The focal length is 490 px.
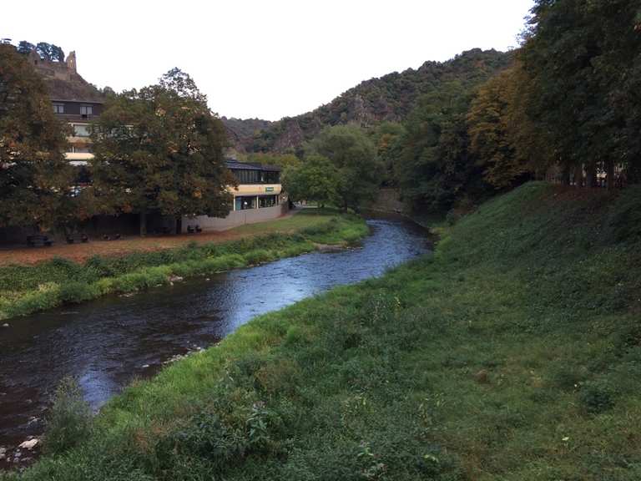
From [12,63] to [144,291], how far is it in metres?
14.6

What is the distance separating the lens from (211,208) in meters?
39.9

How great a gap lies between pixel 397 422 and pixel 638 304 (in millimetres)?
7523

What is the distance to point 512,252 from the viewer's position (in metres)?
23.9

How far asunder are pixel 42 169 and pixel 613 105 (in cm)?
2833

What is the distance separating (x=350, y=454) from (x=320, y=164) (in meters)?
60.9

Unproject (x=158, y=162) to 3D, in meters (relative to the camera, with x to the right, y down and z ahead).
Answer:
(-12.01, -5.80, 36.75)

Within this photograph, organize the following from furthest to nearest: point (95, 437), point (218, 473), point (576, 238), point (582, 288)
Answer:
1. point (576, 238)
2. point (582, 288)
3. point (95, 437)
4. point (218, 473)

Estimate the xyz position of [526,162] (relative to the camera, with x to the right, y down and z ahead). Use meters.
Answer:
(18.59, -7.05, 44.66)

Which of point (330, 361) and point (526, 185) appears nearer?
point (330, 361)

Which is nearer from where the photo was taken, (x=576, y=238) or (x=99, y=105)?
(x=576, y=238)

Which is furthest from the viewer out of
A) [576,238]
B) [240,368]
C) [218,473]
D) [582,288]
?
[576,238]

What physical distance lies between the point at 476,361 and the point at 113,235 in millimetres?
33945

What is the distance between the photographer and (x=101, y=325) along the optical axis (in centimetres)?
2017

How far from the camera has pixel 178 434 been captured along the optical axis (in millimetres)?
8477

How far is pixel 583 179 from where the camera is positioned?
35.8 m

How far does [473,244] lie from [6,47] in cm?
2982

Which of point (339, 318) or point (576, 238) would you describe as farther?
point (576, 238)

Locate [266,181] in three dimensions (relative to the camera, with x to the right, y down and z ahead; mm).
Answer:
(-7089, -7748, 65062)

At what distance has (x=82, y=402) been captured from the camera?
1031cm

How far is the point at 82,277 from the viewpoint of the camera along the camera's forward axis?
86.4 feet

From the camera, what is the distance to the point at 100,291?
26.0 m

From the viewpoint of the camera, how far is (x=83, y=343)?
700 inches
